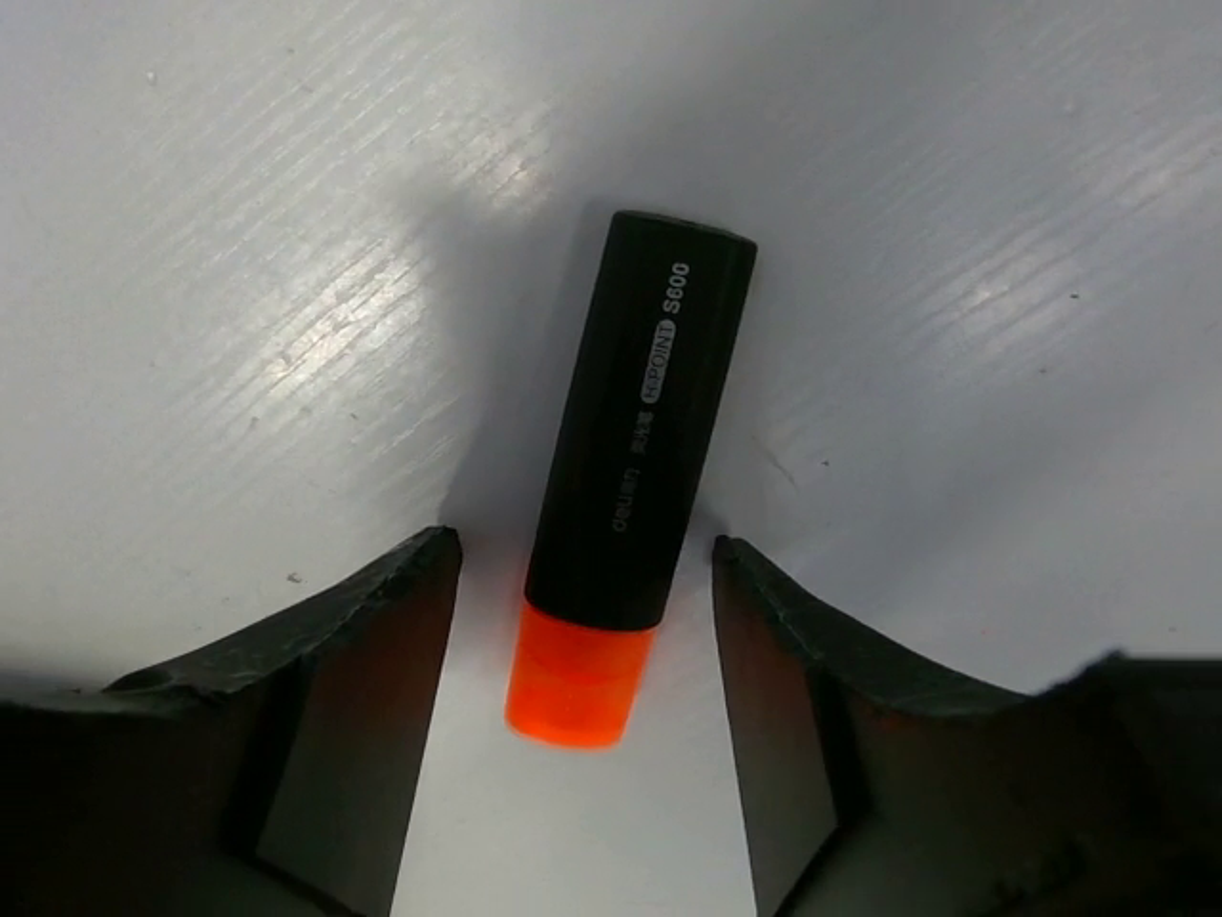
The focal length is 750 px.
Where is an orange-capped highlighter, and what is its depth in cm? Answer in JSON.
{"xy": [655, 352], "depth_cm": 12.1}
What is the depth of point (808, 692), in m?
0.077
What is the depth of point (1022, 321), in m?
0.131
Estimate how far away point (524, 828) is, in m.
0.188
